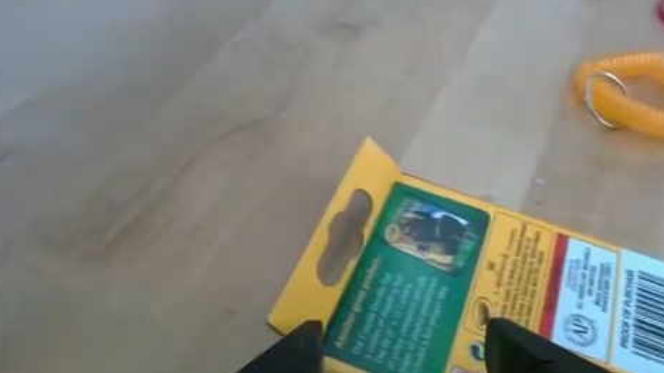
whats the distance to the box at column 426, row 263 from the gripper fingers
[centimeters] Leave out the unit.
3.3
